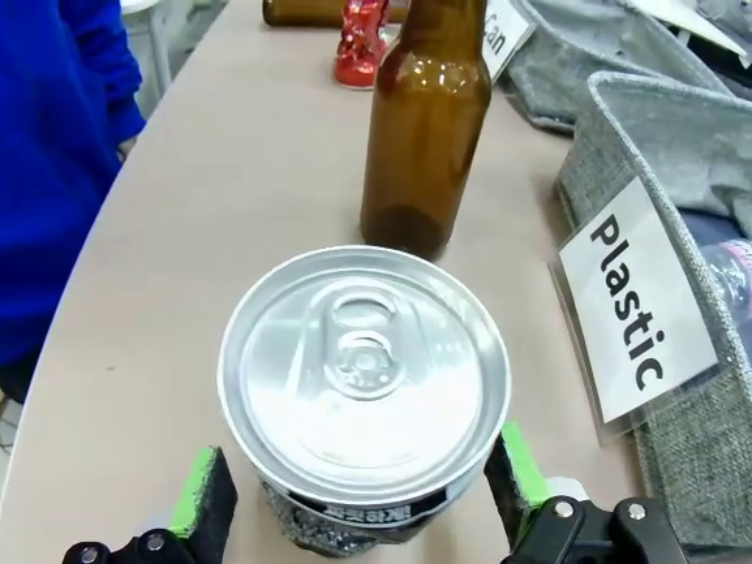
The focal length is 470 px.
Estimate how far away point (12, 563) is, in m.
0.16
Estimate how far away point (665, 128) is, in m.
0.27
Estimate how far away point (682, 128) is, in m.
0.27
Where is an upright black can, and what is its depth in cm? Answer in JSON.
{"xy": [365, 378], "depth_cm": 8.4}
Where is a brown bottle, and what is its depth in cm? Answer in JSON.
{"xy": [425, 130], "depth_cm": 19.1}
